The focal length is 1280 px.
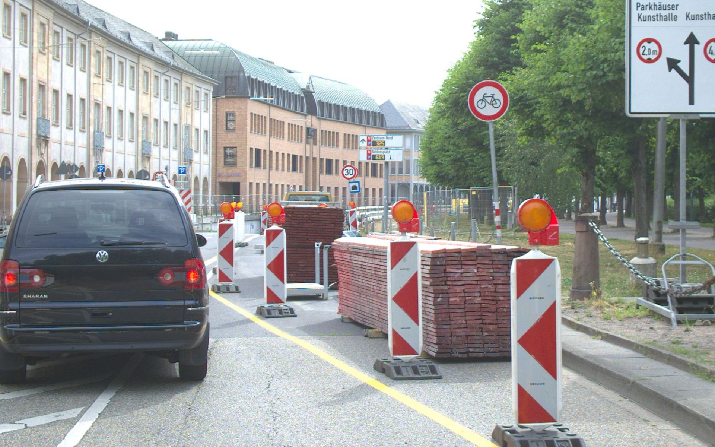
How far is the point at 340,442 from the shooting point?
8.22 m

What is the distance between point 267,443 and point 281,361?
4.05 metres

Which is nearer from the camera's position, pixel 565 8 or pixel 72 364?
pixel 72 364

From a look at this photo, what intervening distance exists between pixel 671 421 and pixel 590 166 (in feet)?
113

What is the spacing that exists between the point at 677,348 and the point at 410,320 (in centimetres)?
239

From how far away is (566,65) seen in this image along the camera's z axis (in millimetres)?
34056

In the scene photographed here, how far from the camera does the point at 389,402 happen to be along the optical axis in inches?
386

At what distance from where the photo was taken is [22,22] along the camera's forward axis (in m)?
68.8

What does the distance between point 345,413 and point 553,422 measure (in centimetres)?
201

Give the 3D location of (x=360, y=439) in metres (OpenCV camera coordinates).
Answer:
(0.03, 1.41, 8.23)

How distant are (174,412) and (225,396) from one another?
0.75 metres

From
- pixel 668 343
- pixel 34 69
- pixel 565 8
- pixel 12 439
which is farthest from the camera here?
pixel 34 69

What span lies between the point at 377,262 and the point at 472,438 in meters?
6.79

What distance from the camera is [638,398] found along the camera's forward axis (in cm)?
982

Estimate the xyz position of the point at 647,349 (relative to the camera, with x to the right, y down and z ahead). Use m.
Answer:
(2.66, 1.18, 11.60)

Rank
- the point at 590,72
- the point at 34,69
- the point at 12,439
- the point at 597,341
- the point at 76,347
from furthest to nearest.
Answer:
the point at 34,69, the point at 590,72, the point at 597,341, the point at 76,347, the point at 12,439

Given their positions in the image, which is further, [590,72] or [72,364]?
[590,72]

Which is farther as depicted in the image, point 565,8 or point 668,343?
point 565,8

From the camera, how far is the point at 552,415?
7.75 m

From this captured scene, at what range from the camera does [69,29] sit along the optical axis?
258ft

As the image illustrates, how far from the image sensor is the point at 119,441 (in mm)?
8223

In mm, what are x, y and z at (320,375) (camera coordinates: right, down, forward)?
(-309, 1386, 11379)

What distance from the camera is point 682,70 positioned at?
46.5 feet
